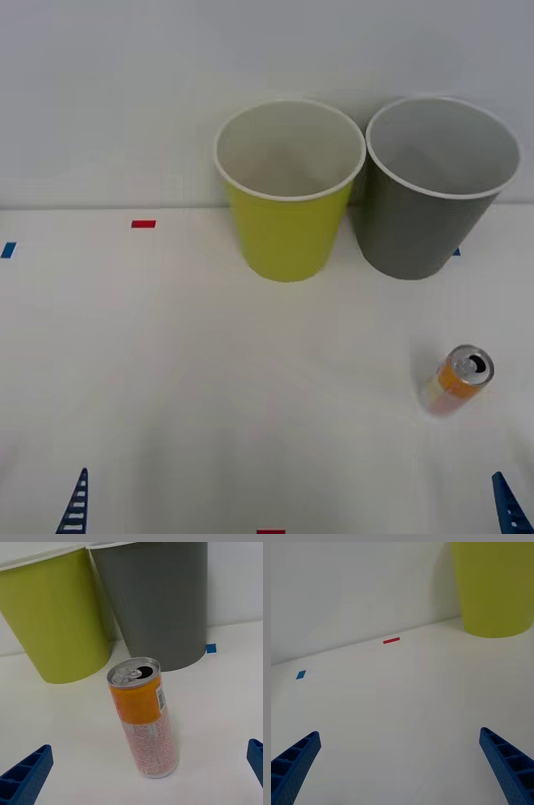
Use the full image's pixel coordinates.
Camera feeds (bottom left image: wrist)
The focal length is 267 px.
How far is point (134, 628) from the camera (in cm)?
45.8
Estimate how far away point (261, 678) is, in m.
0.423
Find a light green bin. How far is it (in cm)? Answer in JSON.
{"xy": [53, 615], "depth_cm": 45.2}
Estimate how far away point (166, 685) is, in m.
0.459
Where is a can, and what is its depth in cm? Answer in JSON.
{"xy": [143, 716], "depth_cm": 25.1}
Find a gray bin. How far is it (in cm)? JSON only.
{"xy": [165, 595], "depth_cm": 41.1}
